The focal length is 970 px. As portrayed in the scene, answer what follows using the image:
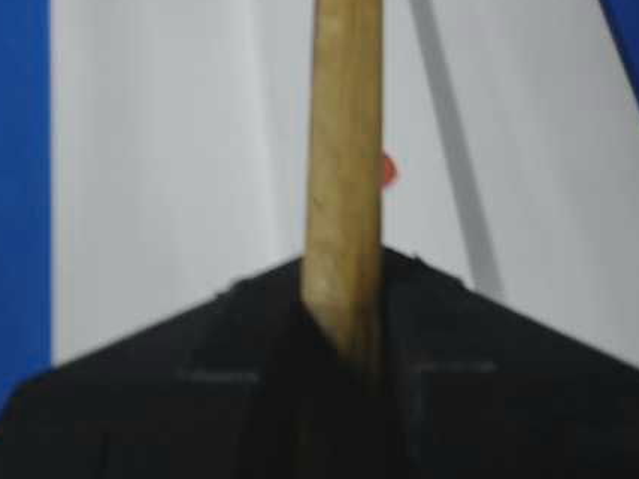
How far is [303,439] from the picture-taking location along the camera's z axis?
114 millimetres

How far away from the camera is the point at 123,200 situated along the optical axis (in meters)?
0.34

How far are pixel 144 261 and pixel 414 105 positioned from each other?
0.377 feet

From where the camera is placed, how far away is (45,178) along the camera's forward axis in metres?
0.35

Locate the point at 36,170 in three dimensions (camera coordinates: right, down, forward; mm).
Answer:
(-101, -25, 350)

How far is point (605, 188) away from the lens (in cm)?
34.3

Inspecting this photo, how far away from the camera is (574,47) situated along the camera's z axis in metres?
0.38

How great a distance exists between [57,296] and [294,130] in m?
0.10

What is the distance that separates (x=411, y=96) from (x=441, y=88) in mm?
12

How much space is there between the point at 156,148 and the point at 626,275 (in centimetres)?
17.1

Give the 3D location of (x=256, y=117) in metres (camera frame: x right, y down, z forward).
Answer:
(-0.023, -0.045, 0.359)

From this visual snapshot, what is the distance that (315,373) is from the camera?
11.5 centimetres

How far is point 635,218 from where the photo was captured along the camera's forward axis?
337 millimetres

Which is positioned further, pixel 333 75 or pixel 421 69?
pixel 421 69

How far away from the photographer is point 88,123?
35.8 cm

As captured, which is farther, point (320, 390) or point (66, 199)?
point (66, 199)

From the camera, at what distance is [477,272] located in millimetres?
327

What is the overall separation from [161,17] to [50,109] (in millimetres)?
58

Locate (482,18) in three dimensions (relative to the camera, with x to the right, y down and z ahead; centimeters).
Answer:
(6.5, -8.8, 38.2)

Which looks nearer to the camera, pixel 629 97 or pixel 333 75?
pixel 333 75

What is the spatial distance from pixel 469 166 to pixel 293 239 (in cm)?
7.0
